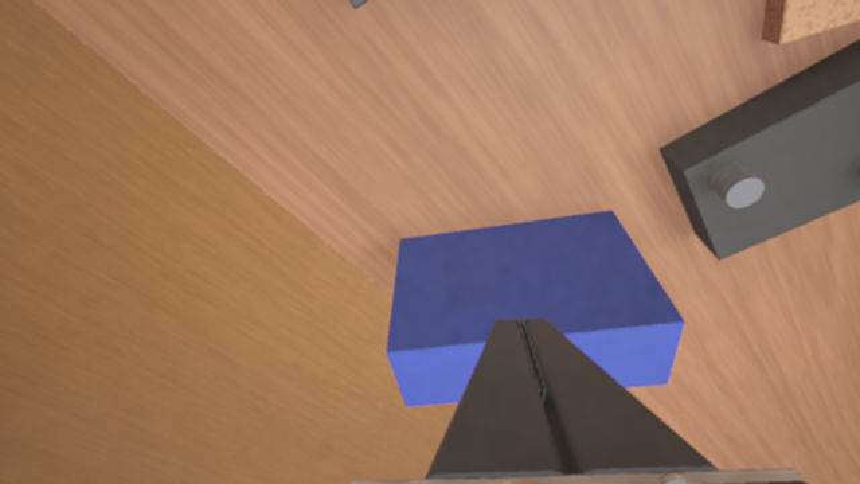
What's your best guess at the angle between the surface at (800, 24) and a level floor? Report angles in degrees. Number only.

0

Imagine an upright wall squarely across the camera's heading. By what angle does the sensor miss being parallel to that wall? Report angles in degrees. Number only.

54

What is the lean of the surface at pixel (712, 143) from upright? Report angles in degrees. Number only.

0

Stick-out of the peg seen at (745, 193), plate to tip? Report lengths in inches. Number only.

0.7

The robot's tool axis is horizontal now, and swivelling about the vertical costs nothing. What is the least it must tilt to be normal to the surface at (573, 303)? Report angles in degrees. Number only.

0

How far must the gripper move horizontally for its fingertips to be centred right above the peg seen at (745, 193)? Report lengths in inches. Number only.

4.9

